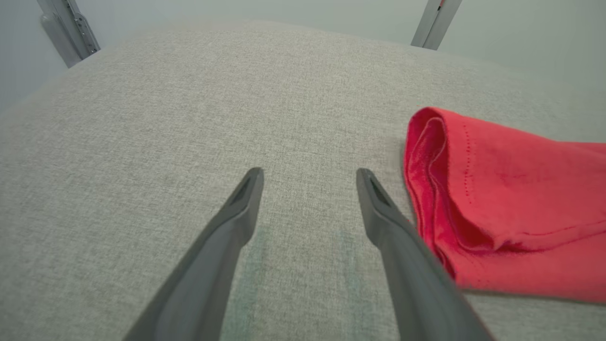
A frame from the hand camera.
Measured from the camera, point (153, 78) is 21.6 cm away.
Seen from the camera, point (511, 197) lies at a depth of 12.7 cm.
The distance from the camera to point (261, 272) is 11.7 cm.
